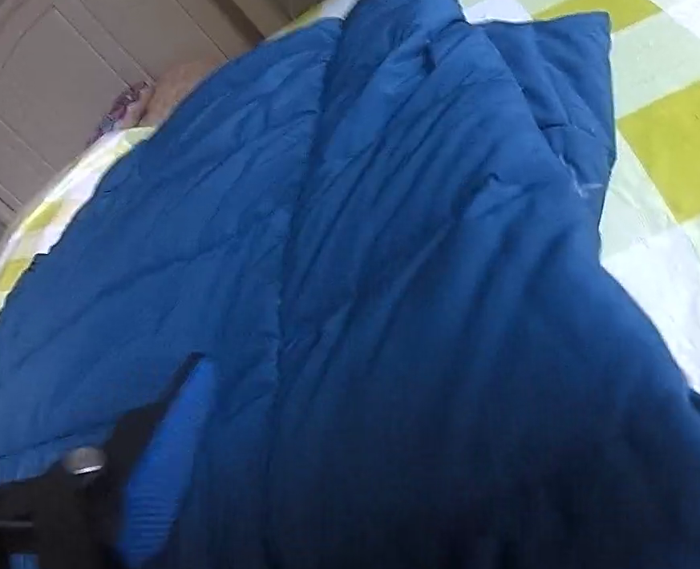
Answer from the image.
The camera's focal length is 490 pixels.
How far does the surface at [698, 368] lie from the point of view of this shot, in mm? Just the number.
103
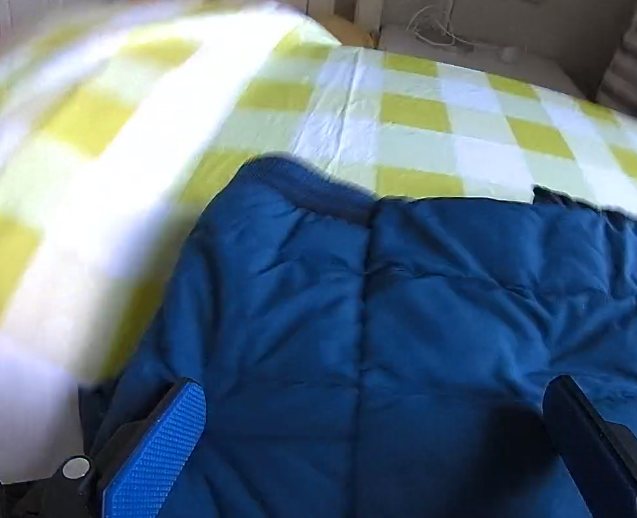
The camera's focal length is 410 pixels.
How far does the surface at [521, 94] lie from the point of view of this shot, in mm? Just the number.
364
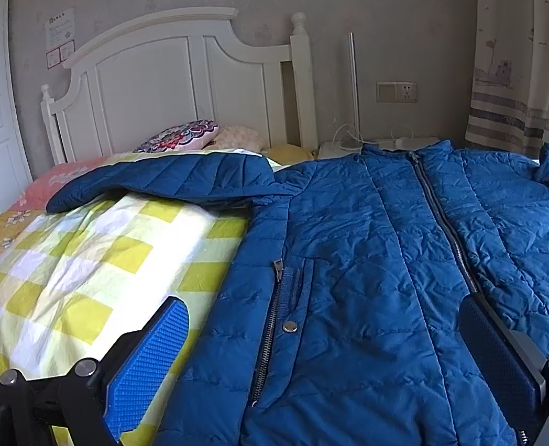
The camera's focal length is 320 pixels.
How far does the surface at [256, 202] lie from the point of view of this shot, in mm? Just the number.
468
